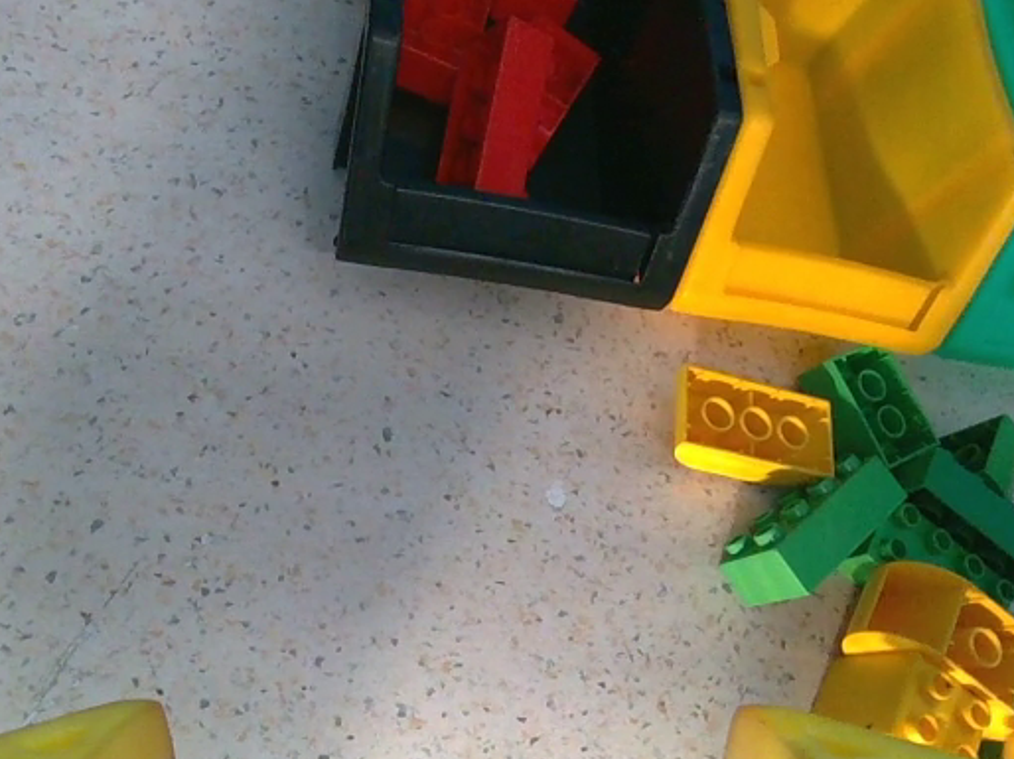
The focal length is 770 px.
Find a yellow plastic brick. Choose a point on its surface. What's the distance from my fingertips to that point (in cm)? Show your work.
Where the fingertips would meet: pixel (446, 746), depth ≈ 9.3 cm
Yellow plastic brick: pixel (744, 430), depth ≈ 27.7 cm
Forward = object depth - fingertip depth = 27.7 - 9.3 = 18.4 cm
Right of the fingertips ≈ 11.0 cm
Down from the fingertips ≈ -4.6 cm
Total distance = √(forward² + right² + down²) = √(18.4² + 11.0² + (-4.6)²) = 21.9 cm
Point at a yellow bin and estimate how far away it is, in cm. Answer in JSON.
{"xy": [876, 188], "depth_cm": 32.8}
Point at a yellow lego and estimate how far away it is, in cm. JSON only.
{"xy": [920, 608], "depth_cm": 26.0}
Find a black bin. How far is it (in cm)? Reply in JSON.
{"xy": [622, 184], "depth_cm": 29.6}
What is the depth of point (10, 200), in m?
0.249
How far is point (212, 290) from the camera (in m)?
0.259
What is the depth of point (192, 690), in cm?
22.1
